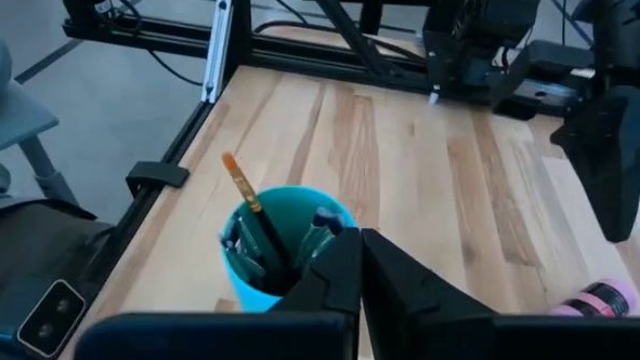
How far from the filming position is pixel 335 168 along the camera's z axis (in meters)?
0.42

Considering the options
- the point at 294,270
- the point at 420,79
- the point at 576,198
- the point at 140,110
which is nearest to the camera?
the point at 294,270

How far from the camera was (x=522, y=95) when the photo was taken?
8.52 inches

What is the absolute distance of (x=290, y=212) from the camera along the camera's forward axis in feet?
0.74

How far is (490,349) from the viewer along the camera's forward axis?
3.6 cm

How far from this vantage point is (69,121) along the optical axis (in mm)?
1647

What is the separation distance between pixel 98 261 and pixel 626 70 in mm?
416

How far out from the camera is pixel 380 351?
7.9cm

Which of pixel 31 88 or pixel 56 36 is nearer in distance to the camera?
pixel 31 88

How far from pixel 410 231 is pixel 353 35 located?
0.30m

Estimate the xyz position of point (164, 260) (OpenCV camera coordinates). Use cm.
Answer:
(-14.2, 7.3, 32.1)

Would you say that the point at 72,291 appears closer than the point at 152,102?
Yes

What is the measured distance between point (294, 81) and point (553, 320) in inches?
21.21

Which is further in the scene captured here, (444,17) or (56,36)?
(56,36)

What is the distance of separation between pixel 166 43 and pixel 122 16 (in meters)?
0.09

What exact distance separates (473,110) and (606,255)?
10.31 inches

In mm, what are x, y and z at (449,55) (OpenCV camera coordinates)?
(218, -209, 585)

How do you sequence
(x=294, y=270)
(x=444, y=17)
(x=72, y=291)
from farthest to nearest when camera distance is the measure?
(x=444, y=17), (x=72, y=291), (x=294, y=270)

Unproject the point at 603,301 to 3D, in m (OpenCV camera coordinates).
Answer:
(0.243, 0.104, 0.293)

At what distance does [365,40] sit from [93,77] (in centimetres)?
192.7

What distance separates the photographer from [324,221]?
0.696ft

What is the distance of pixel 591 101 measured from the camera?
0.20 meters

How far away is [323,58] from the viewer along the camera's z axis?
1.876 ft
